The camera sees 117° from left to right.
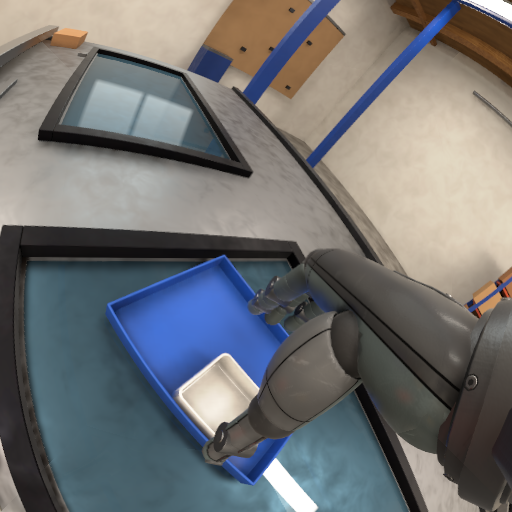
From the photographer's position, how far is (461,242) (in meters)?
3.575

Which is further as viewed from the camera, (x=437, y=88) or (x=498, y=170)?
(x=437, y=88)

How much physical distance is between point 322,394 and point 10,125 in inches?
28.10

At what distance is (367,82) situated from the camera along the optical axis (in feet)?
15.683

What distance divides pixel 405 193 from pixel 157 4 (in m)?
5.751

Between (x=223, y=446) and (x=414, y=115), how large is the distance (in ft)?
20.048

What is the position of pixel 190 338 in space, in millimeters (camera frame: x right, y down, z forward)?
(-90, 113, 322)

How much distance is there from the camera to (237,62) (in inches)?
145.91

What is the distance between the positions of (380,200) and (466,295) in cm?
267.6

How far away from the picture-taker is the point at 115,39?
98.46 inches

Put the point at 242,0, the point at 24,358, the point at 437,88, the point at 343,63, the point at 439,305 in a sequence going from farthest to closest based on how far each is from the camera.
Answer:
the point at 343,63 → the point at 437,88 → the point at 242,0 → the point at 24,358 → the point at 439,305

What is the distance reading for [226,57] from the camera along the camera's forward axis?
3256 mm

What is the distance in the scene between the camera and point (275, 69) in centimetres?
240.2

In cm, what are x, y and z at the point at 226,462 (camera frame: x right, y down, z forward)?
(-3.3, 23.4, 21.6)

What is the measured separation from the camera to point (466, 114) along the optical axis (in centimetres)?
318.5

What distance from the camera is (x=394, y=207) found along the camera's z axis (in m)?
4.619

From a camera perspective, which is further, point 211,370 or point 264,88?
point 264,88

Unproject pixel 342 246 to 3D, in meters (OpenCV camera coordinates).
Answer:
(0.307, -0.034, 0.852)

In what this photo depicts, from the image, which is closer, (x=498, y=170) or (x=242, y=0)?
(x=242, y=0)

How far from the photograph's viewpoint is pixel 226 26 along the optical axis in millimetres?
2995

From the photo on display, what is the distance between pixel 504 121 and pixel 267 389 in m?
5.992

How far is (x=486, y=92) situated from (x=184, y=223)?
6.213 meters

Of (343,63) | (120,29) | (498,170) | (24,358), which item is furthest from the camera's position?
(343,63)
